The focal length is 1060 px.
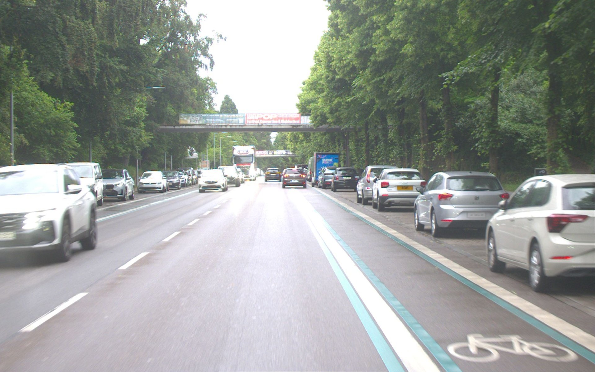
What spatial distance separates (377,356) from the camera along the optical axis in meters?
8.50

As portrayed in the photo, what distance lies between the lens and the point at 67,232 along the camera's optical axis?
17.5 m

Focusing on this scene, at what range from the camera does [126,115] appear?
202 feet

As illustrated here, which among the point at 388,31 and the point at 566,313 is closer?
the point at 566,313

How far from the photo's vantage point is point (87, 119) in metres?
63.1

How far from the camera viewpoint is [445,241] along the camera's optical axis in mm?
21421

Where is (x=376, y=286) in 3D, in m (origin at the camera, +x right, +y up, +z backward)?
(1.03, -1.31, -13.43)

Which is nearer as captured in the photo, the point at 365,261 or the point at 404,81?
the point at 365,261

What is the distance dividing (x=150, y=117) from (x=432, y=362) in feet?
225

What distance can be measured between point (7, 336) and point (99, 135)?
54.0m

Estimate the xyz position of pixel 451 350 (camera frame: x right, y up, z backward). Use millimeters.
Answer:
(1299, -1396, -8869)

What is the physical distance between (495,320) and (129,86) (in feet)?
175

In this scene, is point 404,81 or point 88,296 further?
point 404,81

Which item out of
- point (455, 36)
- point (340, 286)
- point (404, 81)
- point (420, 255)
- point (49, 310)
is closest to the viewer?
point (49, 310)

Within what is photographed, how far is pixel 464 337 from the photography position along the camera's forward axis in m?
9.47

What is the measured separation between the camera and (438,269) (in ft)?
51.5

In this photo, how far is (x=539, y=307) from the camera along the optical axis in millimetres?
11582

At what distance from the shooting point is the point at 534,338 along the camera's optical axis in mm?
9529

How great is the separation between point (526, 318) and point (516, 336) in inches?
46.2

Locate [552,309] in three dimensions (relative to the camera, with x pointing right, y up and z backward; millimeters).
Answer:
(2773, -1370, -11480)

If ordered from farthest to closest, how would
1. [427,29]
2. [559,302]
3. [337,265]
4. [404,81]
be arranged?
[404,81] → [427,29] → [337,265] → [559,302]

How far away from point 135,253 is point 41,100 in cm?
3639

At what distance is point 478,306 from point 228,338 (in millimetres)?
3328
